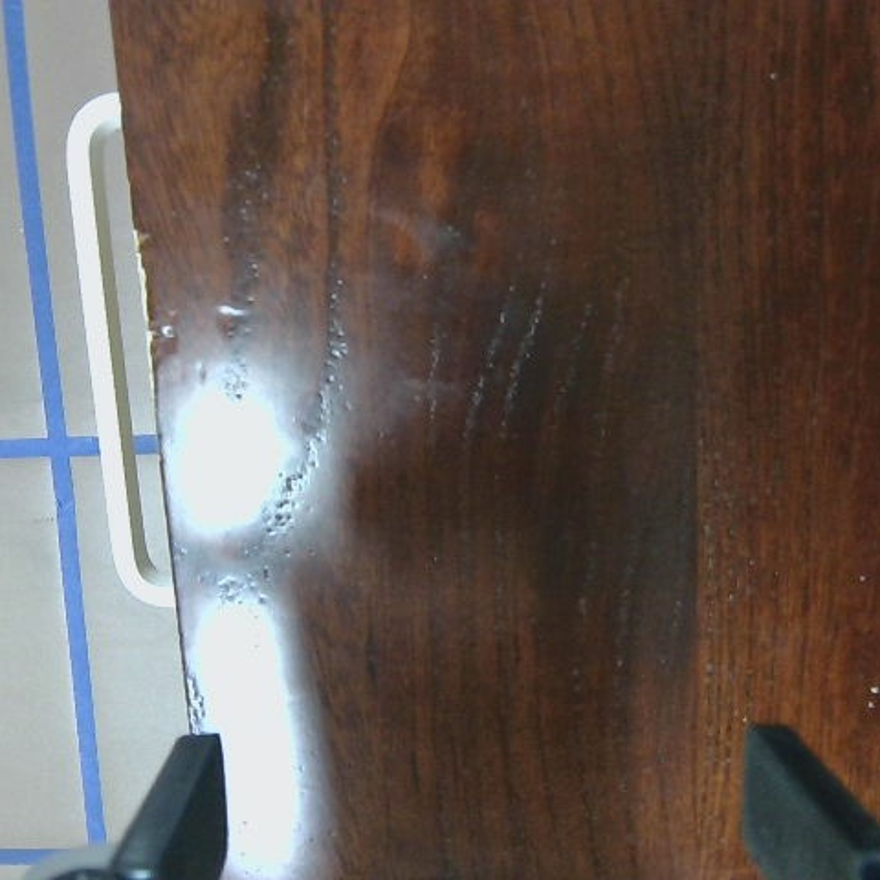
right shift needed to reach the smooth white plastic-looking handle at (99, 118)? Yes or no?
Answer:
no
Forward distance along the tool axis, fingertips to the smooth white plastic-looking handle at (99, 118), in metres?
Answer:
0.121
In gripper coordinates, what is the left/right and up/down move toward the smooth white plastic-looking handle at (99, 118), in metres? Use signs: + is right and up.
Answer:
(-0.110, 0.146)
